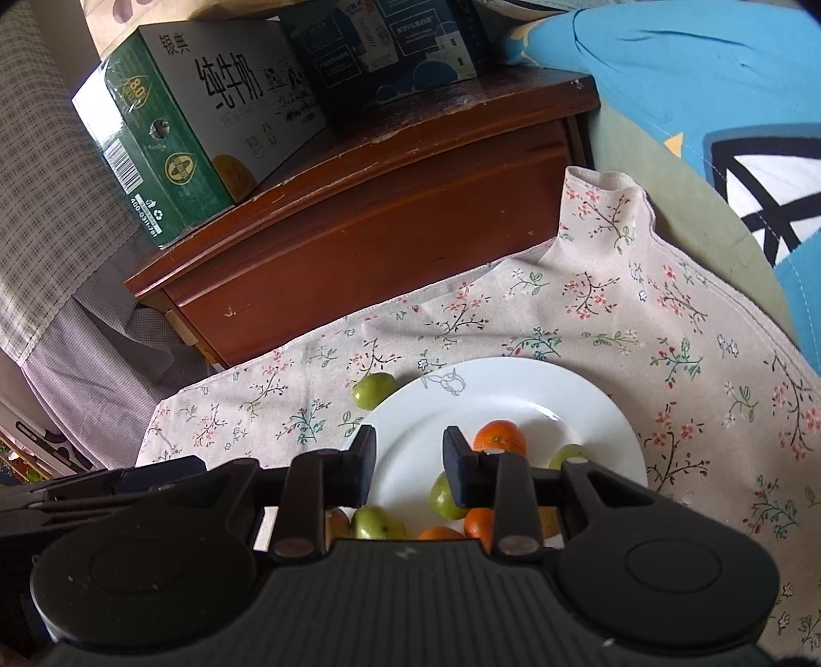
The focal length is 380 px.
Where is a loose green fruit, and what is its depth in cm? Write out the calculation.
Location: (374, 390)
Edge pixels: (356, 404), (390, 374)
Size in pixels = √((390 − 356)² + (404 − 374)²) = 45 px
Real size ≈ 3.6 cm
Depth = focal length × real size ÷ size in pixels = 380 × 3.6 ÷ 45 = 30.4 cm
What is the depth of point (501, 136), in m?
0.27
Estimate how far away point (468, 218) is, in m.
0.32
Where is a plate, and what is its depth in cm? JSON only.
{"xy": [565, 390], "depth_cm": 23.3}
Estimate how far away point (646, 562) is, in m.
0.05
